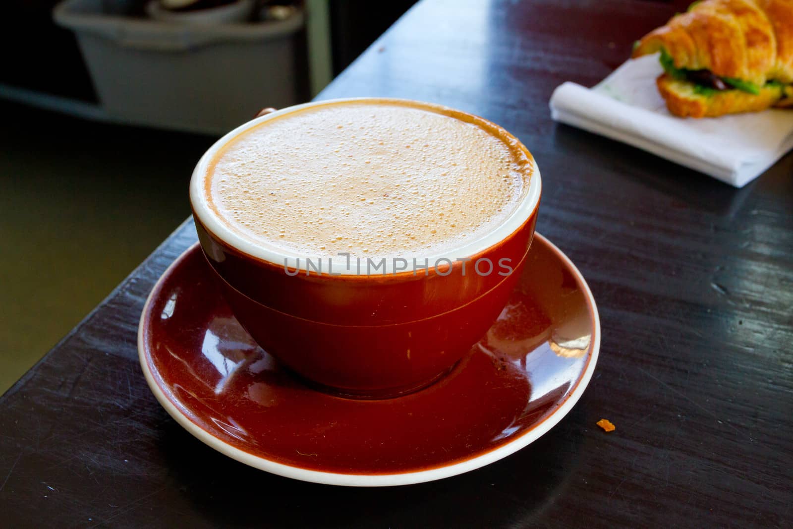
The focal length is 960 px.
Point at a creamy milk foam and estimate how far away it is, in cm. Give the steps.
Position in the image: (368, 181)
Opposite edges: (204, 186), (530, 176)
Span in the image = sqrt((530 - 204)^2 + (186 - 176)^2) = 326 px
Actual span: about 11.3 cm
Depth = focal length * actual span / span in the image = 960 * 11.3 / 326 = 33.3 cm
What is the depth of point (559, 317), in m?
0.365
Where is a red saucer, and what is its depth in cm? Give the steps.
Position in the image: (369, 431)
Opposite edges: (150, 386), (589, 380)
Span in the image = sqrt((589 - 150)^2 + (386 - 380)^2) = 439 px
Actual span: about 15.2 cm
Depth = focal length * actual span / span in the image = 960 * 15.2 / 439 = 33.2 cm
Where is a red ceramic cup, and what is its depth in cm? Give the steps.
Position in the image: (367, 306)
Opposite edges: (224, 292), (507, 297)
Span in the image = sqrt((507 - 224)^2 + (297 - 292)^2) = 283 px
Actual span: about 9.0 cm
Depth = focal length * actual span / span in the image = 960 * 9.0 / 283 = 30.5 cm
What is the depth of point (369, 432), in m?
0.321
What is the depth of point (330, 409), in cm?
33.2
